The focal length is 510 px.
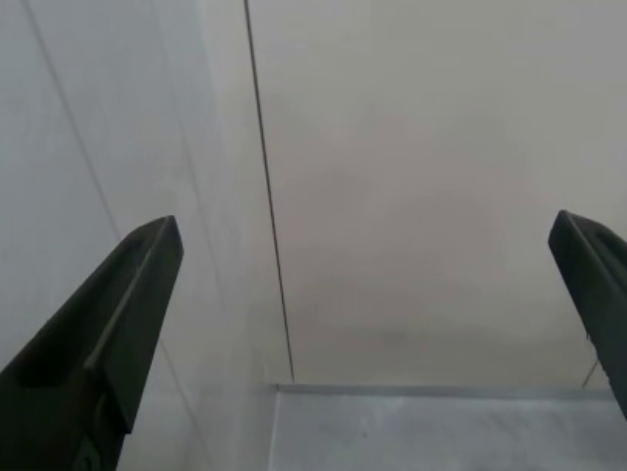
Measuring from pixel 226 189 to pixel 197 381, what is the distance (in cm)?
16.6

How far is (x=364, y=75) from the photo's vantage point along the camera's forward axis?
387 millimetres

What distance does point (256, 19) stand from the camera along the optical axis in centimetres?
36.0

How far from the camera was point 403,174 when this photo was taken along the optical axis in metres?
0.449

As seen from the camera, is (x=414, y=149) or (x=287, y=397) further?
(x=287, y=397)

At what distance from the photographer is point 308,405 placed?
761 mm

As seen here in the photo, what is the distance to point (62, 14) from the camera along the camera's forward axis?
17.4 cm

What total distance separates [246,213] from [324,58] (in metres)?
0.168

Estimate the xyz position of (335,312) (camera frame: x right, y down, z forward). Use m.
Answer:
(0.025, 0.090, 0.585)

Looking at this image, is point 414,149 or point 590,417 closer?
point 414,149

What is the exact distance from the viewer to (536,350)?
62.9cm

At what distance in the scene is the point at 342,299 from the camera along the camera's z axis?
569 millimetres

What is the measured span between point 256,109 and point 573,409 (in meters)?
0.668

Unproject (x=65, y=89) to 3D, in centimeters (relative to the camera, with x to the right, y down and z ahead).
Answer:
(-8.4, -5.0, 17.6)

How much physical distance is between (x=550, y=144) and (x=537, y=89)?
57 mm

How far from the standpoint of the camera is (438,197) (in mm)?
466

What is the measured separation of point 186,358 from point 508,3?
1.069 ft

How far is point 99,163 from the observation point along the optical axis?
0.663 ft

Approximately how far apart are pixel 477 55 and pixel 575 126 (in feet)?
0.364

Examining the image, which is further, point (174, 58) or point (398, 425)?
point (398, 425)

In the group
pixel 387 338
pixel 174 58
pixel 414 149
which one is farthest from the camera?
pixel 387 338

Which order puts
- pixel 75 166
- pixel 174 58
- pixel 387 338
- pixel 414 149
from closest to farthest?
pixel 75 166 < pixel 174 58 < pixel 414 149 < pixel 387 338

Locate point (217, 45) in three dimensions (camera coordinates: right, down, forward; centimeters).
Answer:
(-6.9, -13.7, 37.2)
